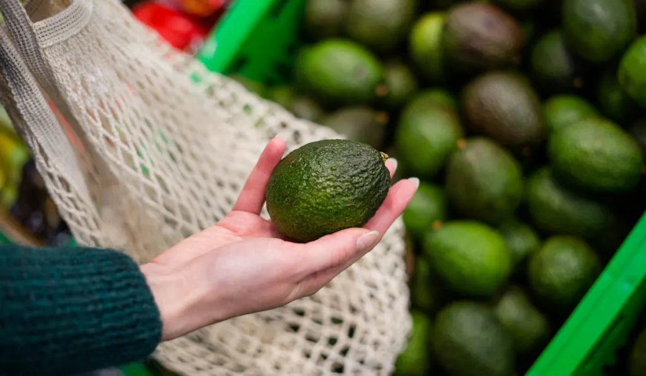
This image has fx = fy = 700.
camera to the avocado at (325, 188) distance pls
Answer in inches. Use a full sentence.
The z-distance from the camera to the avocado at (325, 188) is 19.1 inches.
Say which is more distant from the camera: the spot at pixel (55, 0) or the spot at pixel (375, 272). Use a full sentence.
Comparing the spot at pixel (55, 0) with the spot at pixel (375, 272), the object at greater depth is the spot at pixel (375, 272).
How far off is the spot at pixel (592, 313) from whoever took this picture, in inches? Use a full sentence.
As far as I can tell, the spot at pixel (592, 313) is 22.3 inches from the camera.
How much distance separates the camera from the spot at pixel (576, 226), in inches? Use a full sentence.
Looking through the camera, the spot at pixel (576, 226) is about 26.4 inches away.
